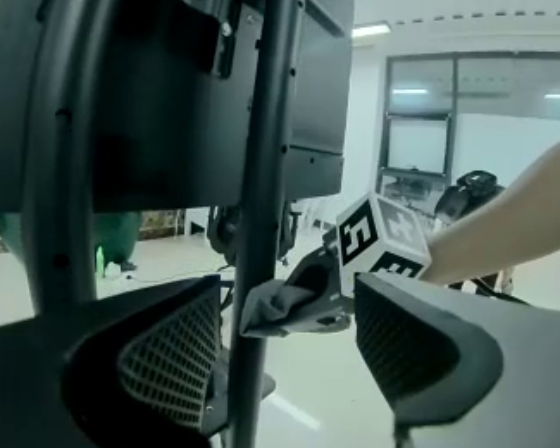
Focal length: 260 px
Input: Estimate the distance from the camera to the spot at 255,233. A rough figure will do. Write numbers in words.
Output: One foot
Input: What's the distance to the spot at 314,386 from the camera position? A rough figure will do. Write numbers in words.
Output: Four feet
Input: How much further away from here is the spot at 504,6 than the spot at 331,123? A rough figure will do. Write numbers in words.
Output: Three feet
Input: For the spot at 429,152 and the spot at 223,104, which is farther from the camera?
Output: The spot at 429,152
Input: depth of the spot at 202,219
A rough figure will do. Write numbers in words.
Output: Nine feet
